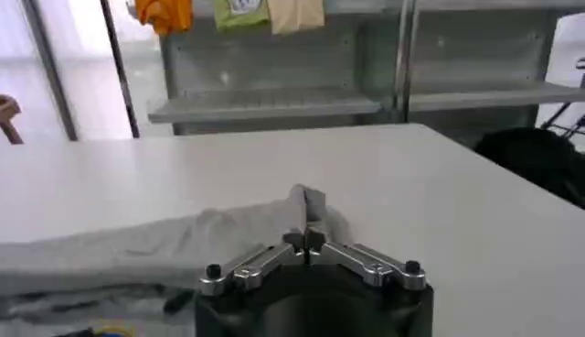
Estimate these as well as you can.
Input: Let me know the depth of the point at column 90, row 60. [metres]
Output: 1.611 metres
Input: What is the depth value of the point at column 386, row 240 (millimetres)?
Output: 299 millimetres
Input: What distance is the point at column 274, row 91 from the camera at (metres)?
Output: 1.445 metres
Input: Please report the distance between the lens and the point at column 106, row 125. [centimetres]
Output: 174.7 centimetres
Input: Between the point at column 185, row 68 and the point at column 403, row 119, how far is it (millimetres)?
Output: 1029 millimetres
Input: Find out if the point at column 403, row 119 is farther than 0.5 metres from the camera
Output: yep
